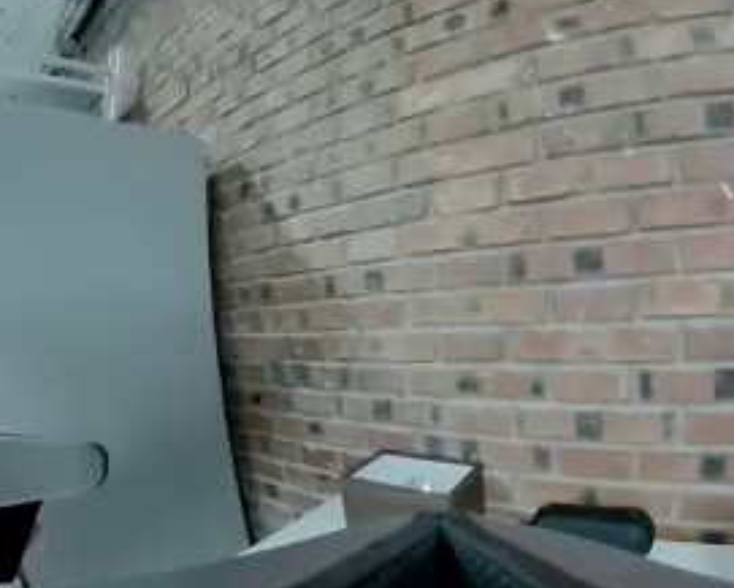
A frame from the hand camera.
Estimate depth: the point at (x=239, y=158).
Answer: The camera is 37.3in from the point at (x=239, y=158).
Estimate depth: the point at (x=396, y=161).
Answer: The camera is 27.0in from the point at (x=396, y=161).
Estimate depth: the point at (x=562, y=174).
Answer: The camera is 20.5in from the point at (x=562, y=174).
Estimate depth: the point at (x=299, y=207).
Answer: The camera is 32.7in from the point at (x=299, y=207).
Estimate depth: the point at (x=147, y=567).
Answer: The camera is 27.3in from the point at (x=147, y=567).
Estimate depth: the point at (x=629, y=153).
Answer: The camera is 18.2in from the point at (x=629, y=153).
